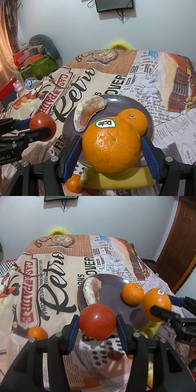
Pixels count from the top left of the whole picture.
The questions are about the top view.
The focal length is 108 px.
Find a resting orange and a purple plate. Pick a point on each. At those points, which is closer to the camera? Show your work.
Resting orange: at (134, 119), depth ≈ 18.7 cm
Purple plate: at (150, 125), depth ≈ 21.2 cm
Compare the depths: 18.7 < 21.2
Answer: resting orange
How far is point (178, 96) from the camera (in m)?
0.27
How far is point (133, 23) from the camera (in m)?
0.86
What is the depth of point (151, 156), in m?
0.08
